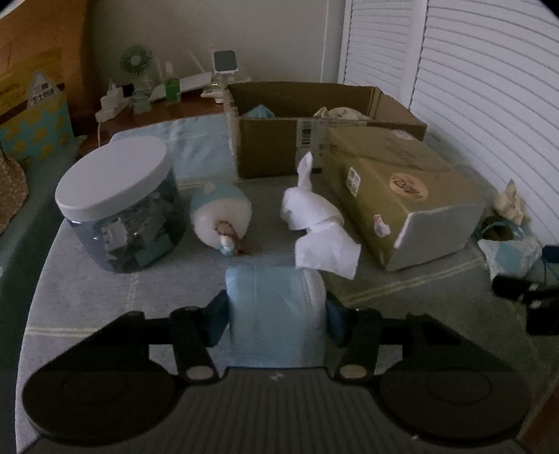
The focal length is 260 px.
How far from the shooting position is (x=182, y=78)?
28.19 inches

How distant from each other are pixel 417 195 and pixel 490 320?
0.12 m

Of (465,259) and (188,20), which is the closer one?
(465,259)

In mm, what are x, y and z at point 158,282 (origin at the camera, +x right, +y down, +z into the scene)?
(-87, 35, 173)

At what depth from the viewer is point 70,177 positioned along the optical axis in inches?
5.93

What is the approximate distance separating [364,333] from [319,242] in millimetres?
88

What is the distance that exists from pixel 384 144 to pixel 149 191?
0.19 meters

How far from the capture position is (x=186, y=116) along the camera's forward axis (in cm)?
55.8

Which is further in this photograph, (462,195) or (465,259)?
(465,259)

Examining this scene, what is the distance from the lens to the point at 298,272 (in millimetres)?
128

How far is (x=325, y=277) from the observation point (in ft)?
0.58

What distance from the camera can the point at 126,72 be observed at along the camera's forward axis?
1.706 feet

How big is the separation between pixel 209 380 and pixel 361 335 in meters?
0.05

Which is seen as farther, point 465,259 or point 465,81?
point 465,81

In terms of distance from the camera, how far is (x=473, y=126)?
1.024 feet

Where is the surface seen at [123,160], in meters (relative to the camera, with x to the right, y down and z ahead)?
(-0.114, -0.055, 0.162)

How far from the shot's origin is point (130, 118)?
1.884 feet
